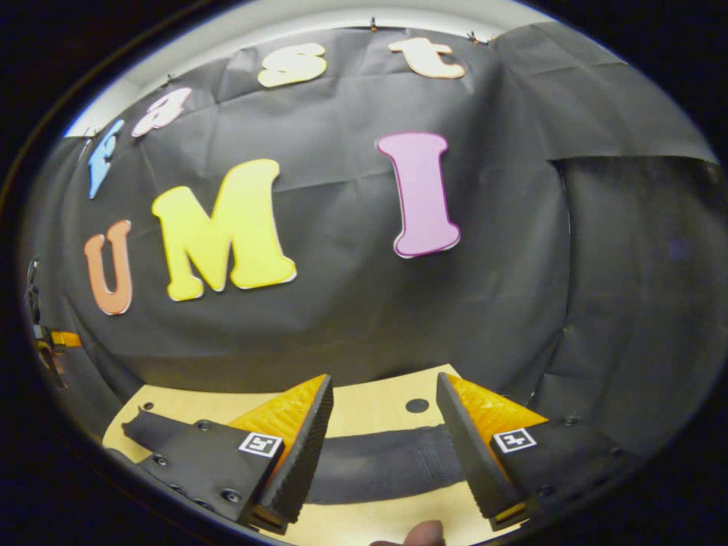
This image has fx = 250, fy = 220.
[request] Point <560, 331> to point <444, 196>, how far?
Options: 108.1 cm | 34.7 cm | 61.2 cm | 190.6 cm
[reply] 61.2 cm
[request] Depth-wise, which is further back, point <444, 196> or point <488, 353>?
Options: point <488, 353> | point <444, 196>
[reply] point <488, 353>
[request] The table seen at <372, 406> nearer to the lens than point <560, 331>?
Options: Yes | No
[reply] Yes
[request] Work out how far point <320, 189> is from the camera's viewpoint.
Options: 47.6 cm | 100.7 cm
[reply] 47.6 cm
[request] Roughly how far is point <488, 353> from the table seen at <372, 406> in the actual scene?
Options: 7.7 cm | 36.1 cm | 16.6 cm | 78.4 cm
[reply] 36.1 cm
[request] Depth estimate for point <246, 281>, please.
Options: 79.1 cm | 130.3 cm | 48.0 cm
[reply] 48.0 cm
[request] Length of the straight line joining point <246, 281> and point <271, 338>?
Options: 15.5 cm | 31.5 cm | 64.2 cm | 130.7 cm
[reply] 15.5 cm
